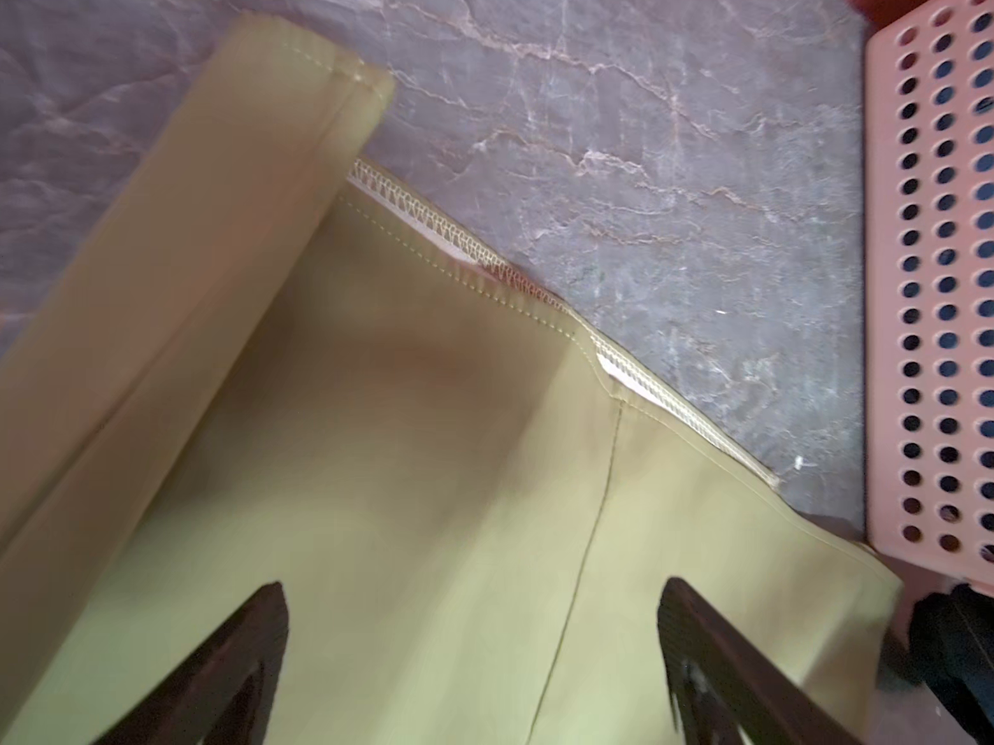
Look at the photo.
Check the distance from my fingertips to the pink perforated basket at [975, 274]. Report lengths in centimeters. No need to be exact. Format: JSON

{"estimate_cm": 31}

